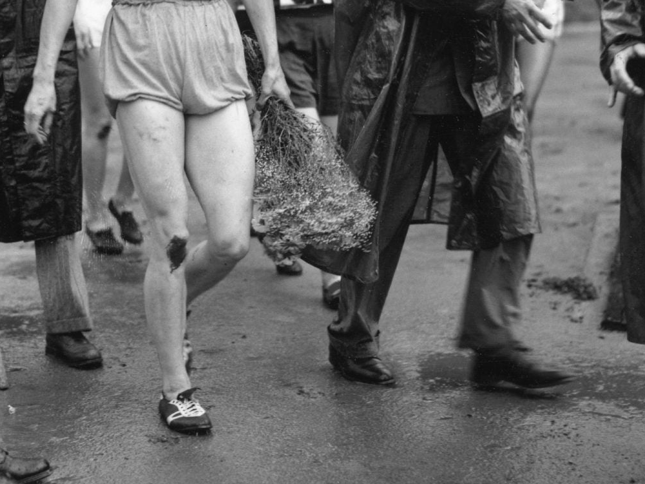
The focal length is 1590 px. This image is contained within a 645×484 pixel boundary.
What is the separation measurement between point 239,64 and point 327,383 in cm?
120

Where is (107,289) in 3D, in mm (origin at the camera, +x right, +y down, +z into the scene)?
(-922, 206, 6829)

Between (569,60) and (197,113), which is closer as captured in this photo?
(197,113)

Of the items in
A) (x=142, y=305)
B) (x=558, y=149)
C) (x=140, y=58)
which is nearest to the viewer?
(x=140, y=58)

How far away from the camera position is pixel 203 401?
5.30 meters

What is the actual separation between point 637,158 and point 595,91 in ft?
28.0

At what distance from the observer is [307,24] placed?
7.10 m

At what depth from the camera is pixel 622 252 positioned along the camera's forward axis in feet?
14.6

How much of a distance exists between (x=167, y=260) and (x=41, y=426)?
69 cm

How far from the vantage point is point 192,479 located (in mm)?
4558

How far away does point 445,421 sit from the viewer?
5.11 metres

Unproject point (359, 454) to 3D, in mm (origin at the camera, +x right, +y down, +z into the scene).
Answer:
(109, 629, 4787)

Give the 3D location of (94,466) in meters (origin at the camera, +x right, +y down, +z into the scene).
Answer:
(-0.67, 0.66, 4.65)

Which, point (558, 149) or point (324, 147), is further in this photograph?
point (558, 149)

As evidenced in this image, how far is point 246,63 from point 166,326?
933 millimetres

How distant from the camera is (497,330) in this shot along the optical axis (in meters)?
5.37

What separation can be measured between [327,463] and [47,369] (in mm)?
1411

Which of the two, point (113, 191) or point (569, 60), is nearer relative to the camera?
point (113, 191)

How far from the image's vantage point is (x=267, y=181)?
5.20 meters

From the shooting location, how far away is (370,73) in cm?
532

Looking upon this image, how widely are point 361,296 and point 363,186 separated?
17.2 inches

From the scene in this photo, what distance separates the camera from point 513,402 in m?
5.34

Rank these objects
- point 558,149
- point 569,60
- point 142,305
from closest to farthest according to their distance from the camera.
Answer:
1. point 142,305
2. point 558,149
3. point 569,60
